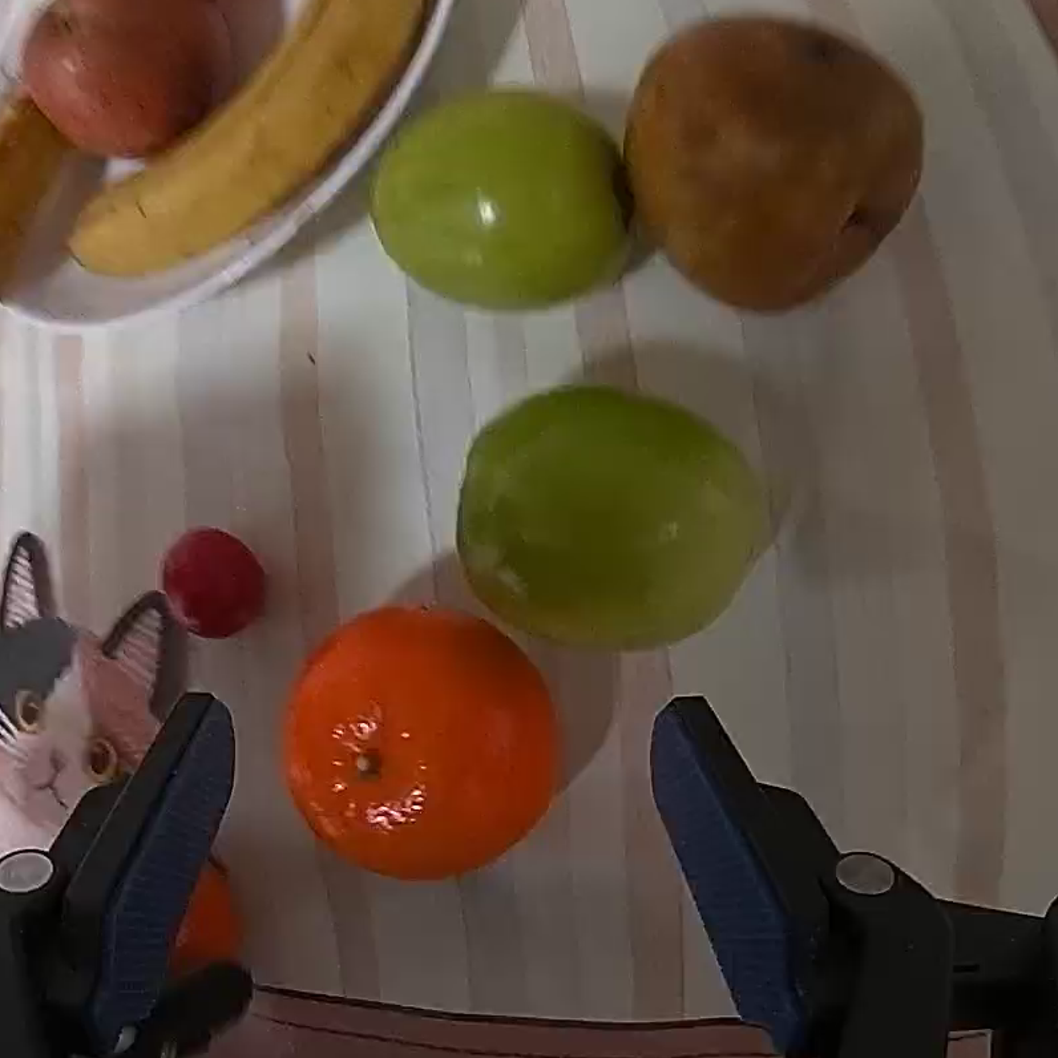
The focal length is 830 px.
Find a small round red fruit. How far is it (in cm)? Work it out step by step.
Position in the image: (214, 581)
Edges: (188, 530), (242, 631)
Size in the image = sqrt((242 - 188)^2 + (631 - 530)^2) = 115 px
Actual size ≈ 3.2 cm
Distance = focal length * actual size / size in the image = 830 * 3.2 / 115 = 23.1 cm
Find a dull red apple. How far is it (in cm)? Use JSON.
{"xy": [128, 63], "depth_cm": 20.1}
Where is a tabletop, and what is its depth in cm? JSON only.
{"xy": [1042, 422], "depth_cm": 16.0}
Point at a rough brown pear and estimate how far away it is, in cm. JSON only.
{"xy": [776, 162], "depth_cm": 13.6}
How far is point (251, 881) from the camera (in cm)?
22.9
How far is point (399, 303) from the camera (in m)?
0.225
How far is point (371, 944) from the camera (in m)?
0.213
